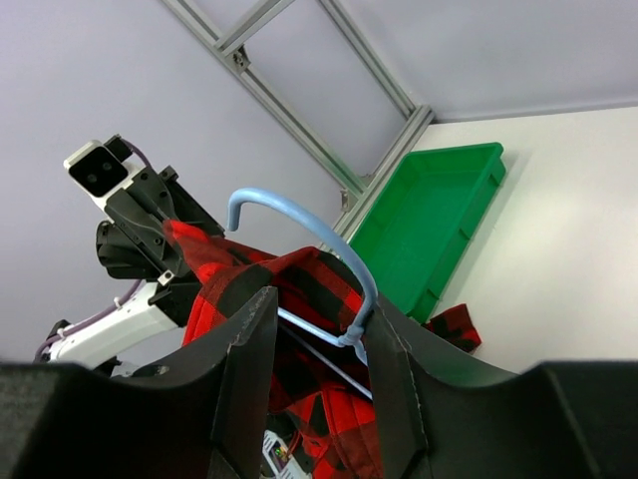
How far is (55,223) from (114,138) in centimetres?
43.6

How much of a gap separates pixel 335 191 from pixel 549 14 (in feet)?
1.790

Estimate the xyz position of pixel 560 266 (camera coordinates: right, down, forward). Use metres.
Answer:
(0.341, 0.033, 0.556)

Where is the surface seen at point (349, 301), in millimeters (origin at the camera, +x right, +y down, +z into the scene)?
(17, 36, 245)

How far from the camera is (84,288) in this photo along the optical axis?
29.93 inches

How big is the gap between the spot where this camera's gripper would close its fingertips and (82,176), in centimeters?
32.7

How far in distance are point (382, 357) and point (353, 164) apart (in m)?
0.945

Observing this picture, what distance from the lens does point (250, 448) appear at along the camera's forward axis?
0.099 m

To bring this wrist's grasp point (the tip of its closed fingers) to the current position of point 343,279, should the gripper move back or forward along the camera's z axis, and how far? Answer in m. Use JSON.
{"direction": "forward", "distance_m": 0.101}

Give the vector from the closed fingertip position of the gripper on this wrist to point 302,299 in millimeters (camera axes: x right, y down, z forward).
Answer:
(-11, 16, 98)

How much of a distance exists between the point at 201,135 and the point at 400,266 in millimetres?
483

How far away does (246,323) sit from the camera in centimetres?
10.5

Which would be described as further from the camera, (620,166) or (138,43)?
(138,43)

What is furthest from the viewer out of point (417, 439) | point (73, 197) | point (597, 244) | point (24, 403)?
point (73, 197)

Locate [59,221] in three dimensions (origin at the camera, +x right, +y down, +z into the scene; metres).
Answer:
(-0.487, -0.042, 0.713)

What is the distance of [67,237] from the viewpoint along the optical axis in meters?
0.725

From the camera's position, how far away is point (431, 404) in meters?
0.059

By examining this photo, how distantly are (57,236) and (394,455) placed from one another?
81.1 centimetres

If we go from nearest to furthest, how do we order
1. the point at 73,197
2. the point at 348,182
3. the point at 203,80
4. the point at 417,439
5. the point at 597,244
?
1. the point at 417,439
2. the point at 597,244
3. the point at 73,197
4. the point at 203,80
5. the point at 348,182

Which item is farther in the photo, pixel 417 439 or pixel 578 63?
pixel 578 63

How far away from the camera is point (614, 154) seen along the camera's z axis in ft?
1.985

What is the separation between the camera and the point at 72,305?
0.756 m

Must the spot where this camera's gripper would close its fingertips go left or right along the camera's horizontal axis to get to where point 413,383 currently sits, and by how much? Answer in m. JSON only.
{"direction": "right", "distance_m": 0.018}

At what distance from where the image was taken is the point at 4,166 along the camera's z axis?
0.655m

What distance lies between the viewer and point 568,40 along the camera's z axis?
63.8cm

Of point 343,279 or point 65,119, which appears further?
point 65,119

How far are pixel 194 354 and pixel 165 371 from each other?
1.2cm
